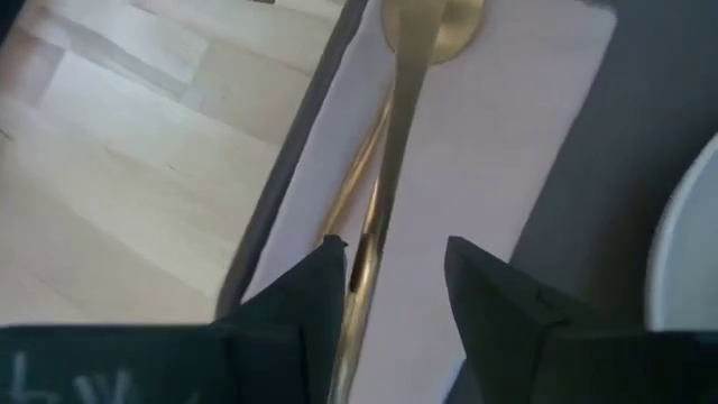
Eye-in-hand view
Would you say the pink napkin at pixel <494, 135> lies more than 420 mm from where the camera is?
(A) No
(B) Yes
A
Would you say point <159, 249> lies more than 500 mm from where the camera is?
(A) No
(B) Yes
A
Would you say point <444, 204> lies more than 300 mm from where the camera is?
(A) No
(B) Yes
A
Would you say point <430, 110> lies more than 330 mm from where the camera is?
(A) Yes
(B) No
B
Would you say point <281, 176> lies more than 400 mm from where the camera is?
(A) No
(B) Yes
A
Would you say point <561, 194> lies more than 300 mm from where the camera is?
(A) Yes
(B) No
B
